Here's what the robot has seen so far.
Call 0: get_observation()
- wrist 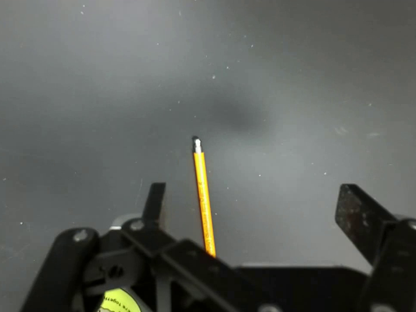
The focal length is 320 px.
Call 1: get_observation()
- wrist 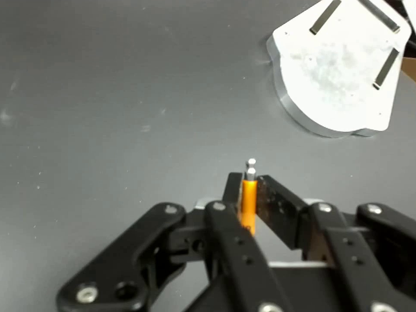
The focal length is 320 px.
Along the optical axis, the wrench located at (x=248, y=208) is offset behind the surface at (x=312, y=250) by 0.031 metres.
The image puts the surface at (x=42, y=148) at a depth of 0.279 metres.
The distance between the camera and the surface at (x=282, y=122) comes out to 0.386 metres.
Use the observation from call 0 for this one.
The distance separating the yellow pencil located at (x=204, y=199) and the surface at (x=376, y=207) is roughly 0.150 metres.
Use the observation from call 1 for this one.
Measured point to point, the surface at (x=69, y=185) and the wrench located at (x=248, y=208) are 0.203 metres apart.
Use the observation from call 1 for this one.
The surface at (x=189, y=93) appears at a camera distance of 0.353 metres.
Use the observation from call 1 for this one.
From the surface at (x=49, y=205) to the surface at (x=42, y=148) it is 0.052 metres.
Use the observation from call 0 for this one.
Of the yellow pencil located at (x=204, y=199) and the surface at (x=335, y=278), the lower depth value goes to the surface at (x=335, y=278).
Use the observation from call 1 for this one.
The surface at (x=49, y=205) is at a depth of 0.266 metres.
